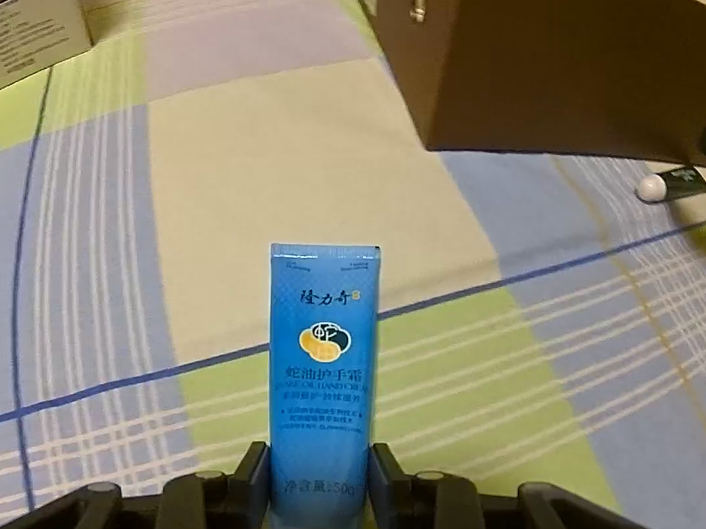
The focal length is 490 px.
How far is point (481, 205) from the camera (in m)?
0.225
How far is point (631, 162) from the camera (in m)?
0.249
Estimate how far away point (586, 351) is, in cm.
19.3
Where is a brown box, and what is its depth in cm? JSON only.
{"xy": [542, 32], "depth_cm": 17.0}
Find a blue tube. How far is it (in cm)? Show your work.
Position in the image: (325, 288)
Endpoints: (269, 387), (372, 390)
Size in the image = √((372 - 269)² + (390 - 387)²) = 103 px
True size ≈ 2.7 cm
Distance from the camera = focal length · true size / size in the image = 490 · 2.7 / 103 = 12.8 cm
